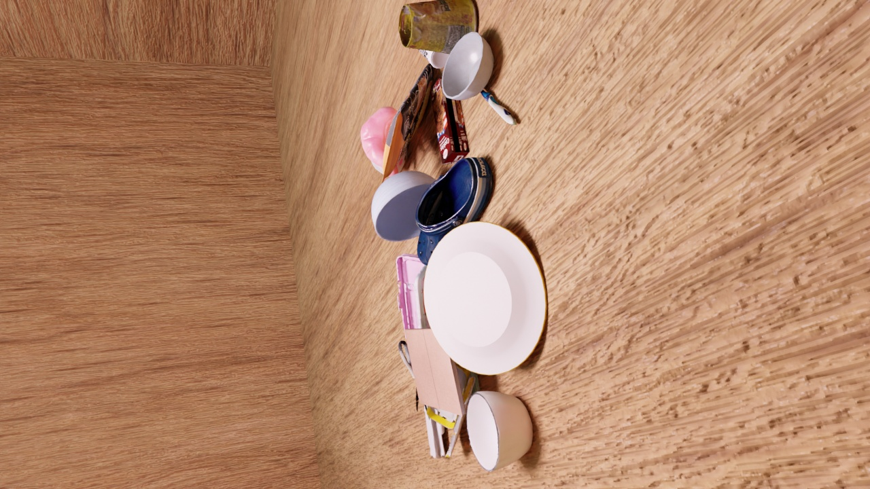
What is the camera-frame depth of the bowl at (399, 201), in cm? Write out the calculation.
Edge pixels: (402, 171), (402, 241)
True span across the line of sight ≈ 12.8 cm
Apparent span = 241 - 171 = 70 px
Focal length ≈ 620 px
Depth = focal length × true span / apparent span = 620 × 12.8 / 70 = 113.4 cm
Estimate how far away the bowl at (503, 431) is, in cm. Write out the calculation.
Edge pixels: (492, 391), (492, 471)
True span across the line of sight ≈ 12.1 cm
Apparent span = 471 - 391 = 80 px
Depth = focal length × true span / apparent span = 620 × 12.1 / 80 = 93.8 cm
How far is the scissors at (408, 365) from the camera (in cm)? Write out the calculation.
Edge pixels: (402, 340), (426, 414)
True span across the line of sight ≈ 15.5 cm
Apparent span = √((426 - 402)² + (414 - 340)²) = 78 px
Depth = focal length × true span / apparent span = 620 × 15.5 / 78 = 123.2 cm
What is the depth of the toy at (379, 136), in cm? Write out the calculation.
Edge pixels: (391, 107), (376, 170)
True span across the line of sight ≈ 13.6 cm
Apparent span = √((391 - 376)² + (170 - 107)²) = 65 px
Depth = focal length × true span / apparent span = 620 × 13.6 / 65 = 129.7 cm
